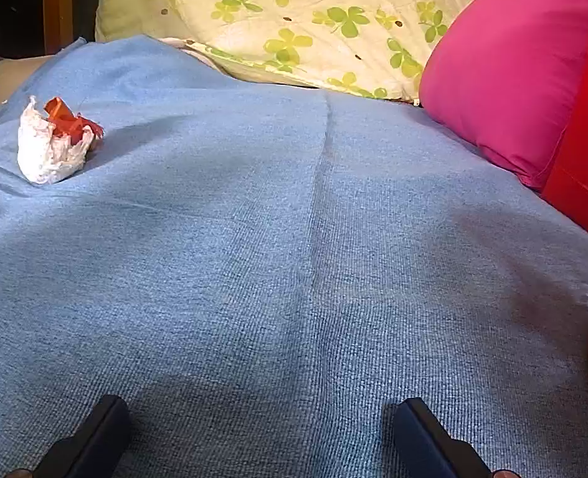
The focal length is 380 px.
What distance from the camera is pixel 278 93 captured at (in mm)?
525

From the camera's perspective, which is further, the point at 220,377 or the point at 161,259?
the point at 161,259

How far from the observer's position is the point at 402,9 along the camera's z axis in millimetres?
768

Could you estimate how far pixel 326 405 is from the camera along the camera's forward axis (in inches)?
4.24

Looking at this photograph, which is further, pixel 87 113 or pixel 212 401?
pixel 87 113

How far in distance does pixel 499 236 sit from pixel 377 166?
4.12 inches

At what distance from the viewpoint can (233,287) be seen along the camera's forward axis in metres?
0.149

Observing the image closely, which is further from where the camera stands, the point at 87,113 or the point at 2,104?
the point at 2,104

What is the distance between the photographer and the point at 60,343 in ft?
0.380

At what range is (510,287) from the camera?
0.571 feet

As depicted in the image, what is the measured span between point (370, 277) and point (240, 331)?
0.064 metres

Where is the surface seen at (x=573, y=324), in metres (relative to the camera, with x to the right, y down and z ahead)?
(0.149, 0.037, 0.158)

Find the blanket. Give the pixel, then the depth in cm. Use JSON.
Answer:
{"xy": [253, 261], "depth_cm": 16.5}

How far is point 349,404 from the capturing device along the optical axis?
0.109 meters

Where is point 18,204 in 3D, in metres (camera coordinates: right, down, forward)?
(-0.190, -0.032, 0.217)

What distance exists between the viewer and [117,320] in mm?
129

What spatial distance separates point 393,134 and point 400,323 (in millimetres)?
287

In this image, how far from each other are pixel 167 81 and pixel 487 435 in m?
0.587
